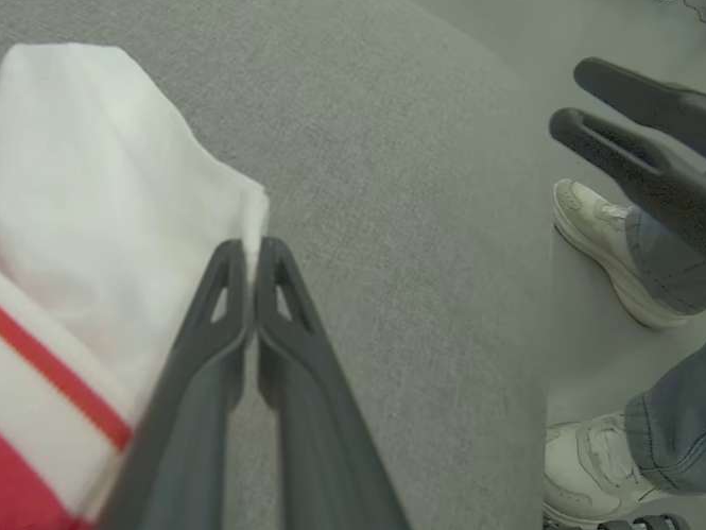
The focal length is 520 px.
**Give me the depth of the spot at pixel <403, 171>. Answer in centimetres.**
From where the picture was taken, the spot at pixel <403, 171> is about 27.0 cm away.

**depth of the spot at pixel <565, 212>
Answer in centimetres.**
Measured from the camera, the spot at pixel <565, 212> is 93.9 cm away.

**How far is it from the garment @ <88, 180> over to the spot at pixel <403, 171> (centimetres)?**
The real-world distance between the garment @ <88, 180> and the spot at pixel <403, 171> is approximately 17.9 cm.

